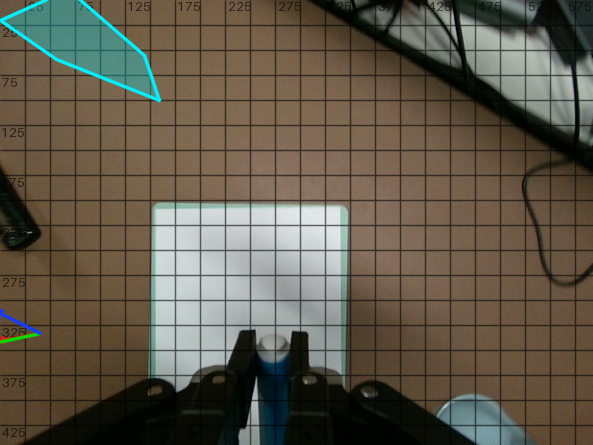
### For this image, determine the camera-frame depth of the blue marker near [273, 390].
roughly 15 cm

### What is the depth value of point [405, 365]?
roughly 39 cm

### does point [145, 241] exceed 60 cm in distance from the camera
nope

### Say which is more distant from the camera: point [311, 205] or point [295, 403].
point [311, 205]

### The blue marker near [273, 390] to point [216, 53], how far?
roughly 39 cm

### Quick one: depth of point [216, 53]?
roughly 41 cm

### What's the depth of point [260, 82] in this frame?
roughly 41 cm

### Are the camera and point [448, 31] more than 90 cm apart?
nope

